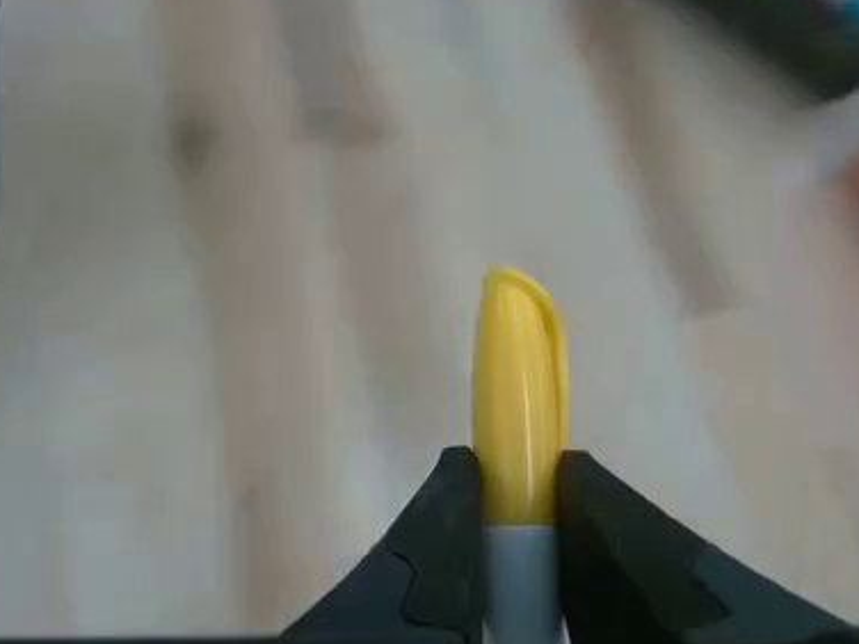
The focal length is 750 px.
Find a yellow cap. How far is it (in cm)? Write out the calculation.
Location: (522, 371)
Edges: (474, 396), (567, 396)
Apparent size = 567 − 474 = 93 px
Actual size ≈ 1.3 cm
Distance = focal length × actual size ÷ apparent size = 750 × 1.3 ÷ 93 = 10.5 cm
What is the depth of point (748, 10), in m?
0.341
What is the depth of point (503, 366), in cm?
10.2
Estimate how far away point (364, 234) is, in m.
0.253
